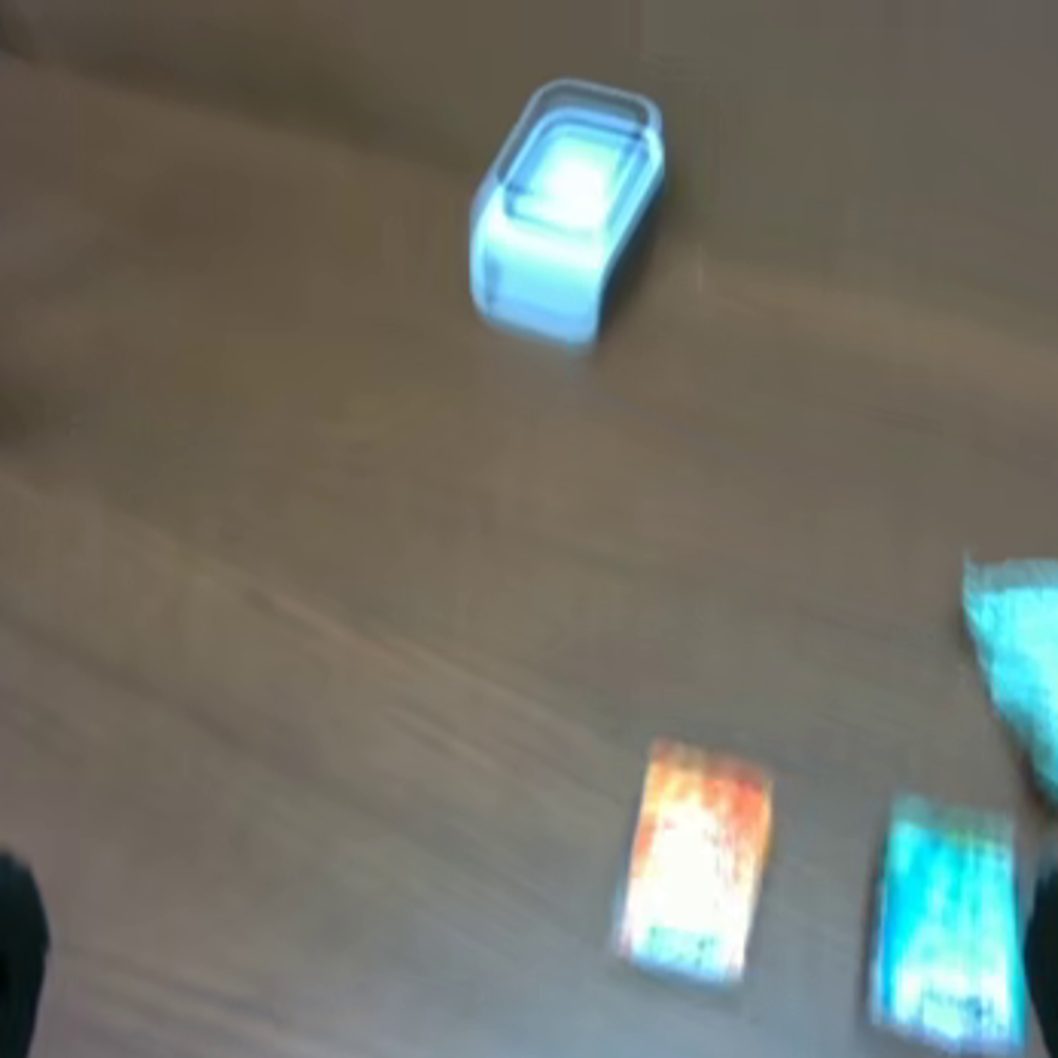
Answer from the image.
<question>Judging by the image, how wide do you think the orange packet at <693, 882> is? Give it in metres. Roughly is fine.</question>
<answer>about 0.05 m</answer>
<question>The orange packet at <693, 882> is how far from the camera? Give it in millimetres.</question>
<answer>about 377 mm</answer>
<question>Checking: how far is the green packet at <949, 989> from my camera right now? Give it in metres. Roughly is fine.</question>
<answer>about 0.35 m</answer>
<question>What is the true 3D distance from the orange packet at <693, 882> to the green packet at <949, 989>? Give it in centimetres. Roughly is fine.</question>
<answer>about 10 cm</answer>
